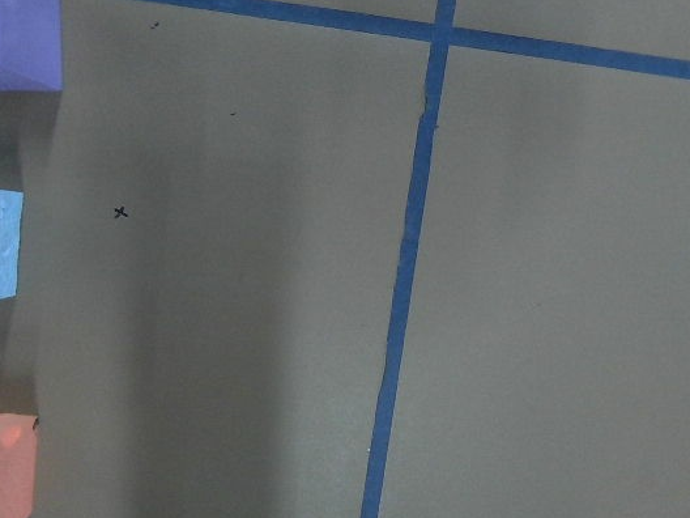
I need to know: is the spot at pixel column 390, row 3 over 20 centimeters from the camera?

Yes

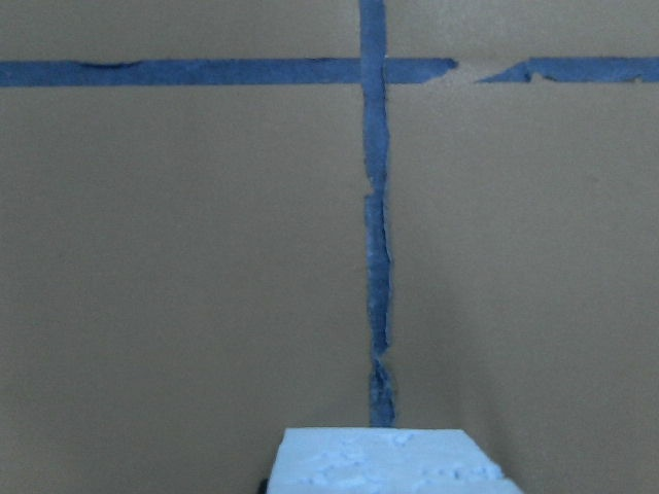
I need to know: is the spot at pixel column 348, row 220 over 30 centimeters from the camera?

No

